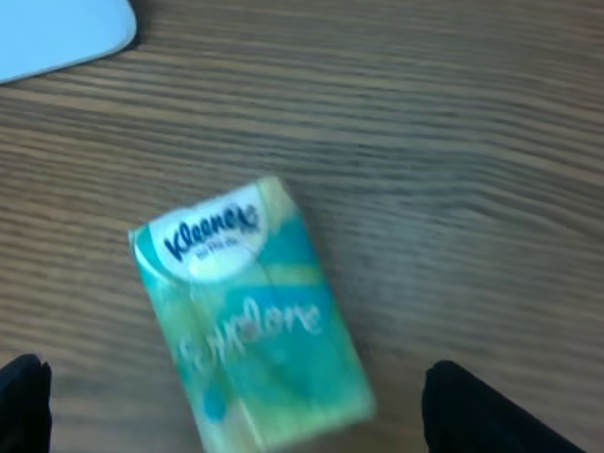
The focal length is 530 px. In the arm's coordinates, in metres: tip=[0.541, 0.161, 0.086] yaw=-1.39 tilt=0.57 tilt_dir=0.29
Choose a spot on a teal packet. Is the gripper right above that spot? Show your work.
Teal packet: pixel (257, 335)
Spot straight below the gripper: (264, 343)
Offset right in the picture: about -0.002 m
Offset up in the picture: about 0.001 m
Picture right, in the arm's axes = (cos(yaw), sin(yaw)) = (cos(-1.39), sin(-1.39)) = (0.180, -0.984)
Picture up, in the arm's axes = (-sin(yaw), cos(yaw)) = (0.984, 0.180)
Move = offset right * picture right + offset up * picture up = -0.002 * (0.180, -0.984) + 0.001 * (0.984, 0.180) = (0.001, 0.002) m
Goal = tip + move = (0.541, 0.161) + (0.001, 0.002) = (0.542, 0.163) m
Distance to move = sqrt(0.001^2 + 0.002^2) = 0.002 m
Lined up (within 0.02 m)? 0.002 < 0.02, so yes
